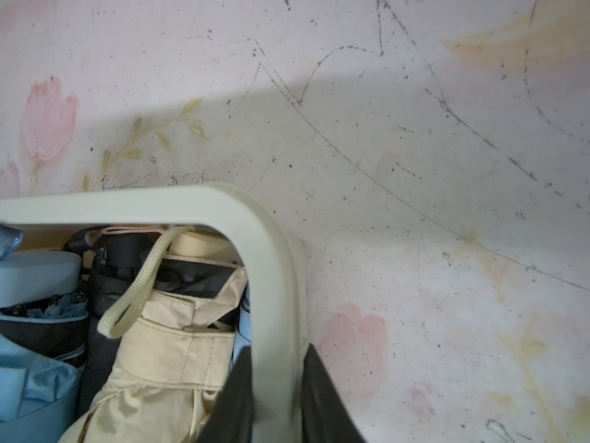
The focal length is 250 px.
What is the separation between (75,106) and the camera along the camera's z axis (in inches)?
11.38

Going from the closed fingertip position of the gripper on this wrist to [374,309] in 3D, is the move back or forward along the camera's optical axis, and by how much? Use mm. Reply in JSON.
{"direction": "forward", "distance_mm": 109}

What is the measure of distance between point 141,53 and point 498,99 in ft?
1.11

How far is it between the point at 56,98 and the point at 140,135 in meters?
0.16

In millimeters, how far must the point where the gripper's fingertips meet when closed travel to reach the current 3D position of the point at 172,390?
74

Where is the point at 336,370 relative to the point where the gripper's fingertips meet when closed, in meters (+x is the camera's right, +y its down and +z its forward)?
(0.042, 0.067, 0.116)

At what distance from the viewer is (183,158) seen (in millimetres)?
249

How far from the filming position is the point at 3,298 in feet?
0.41

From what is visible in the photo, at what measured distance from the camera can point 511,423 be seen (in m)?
0.18

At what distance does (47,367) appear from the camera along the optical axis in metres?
0.14

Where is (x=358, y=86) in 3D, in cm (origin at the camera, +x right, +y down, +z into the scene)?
(5.1, -10.3, 20.7)

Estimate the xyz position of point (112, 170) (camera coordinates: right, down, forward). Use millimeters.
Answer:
(-216, -56, 274)

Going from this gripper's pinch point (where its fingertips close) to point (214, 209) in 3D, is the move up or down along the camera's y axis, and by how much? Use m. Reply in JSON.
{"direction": "up", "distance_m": 0.052}

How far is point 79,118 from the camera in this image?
28.7 cm

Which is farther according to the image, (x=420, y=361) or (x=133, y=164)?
(x=133, y=164)

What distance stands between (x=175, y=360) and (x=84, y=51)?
0.37m

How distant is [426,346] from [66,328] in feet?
0.82

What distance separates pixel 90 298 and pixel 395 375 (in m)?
0.23

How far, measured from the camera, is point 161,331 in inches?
5.00

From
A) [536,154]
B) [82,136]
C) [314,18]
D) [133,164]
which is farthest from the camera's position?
[82,136]

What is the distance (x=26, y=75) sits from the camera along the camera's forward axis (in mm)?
313

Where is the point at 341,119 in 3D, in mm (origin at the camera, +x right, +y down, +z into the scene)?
(38, -80, 210)

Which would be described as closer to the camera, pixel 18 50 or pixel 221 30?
pixel 221 30

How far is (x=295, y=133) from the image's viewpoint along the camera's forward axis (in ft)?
0.72

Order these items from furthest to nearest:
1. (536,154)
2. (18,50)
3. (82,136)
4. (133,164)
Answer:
1. (18,50)
2. (82,136)
3. (133,164)
4. (536,154)

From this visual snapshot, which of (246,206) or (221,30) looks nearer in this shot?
(246,206)
